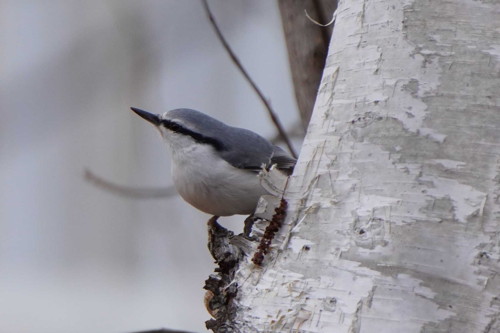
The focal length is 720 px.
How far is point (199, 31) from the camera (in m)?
0.615
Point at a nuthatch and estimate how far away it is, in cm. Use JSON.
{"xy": [216, 161], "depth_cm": 43.5}
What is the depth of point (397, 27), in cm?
32.2
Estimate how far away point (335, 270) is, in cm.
30.5
